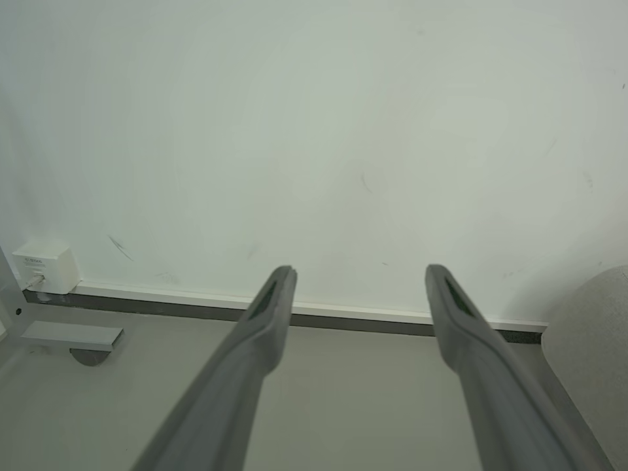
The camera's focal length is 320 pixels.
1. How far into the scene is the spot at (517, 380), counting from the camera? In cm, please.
5.7 cm
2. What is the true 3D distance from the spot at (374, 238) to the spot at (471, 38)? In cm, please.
36.6 cm
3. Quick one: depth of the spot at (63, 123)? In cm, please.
56.5 cm
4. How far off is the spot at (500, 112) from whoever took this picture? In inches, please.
19.7 in
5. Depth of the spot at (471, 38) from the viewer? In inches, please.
18.0 in
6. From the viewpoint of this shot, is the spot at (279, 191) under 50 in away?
Yep
